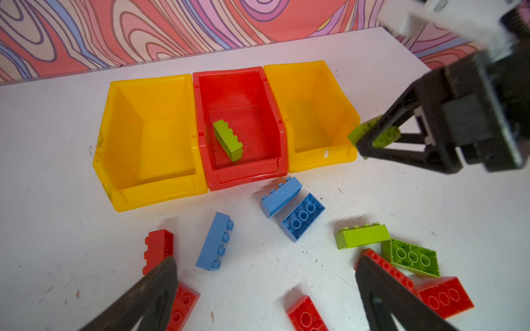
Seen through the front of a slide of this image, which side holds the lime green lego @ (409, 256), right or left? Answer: right
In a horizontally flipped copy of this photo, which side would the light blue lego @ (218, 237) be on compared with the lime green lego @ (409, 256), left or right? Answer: right
